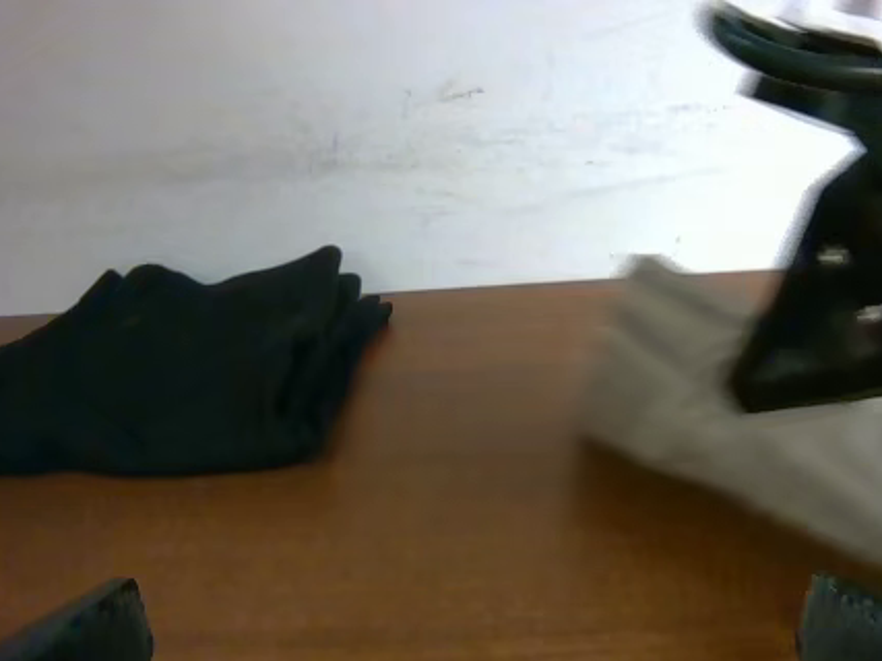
Question: Tell me which way, left or right, the TCP should go for the black garment at (180, 381).
Answer: left

Question: From the tips of the fingers, how far forward along the approach axis is the black garment at (180, 381)?
Answer: about 0.337 metres

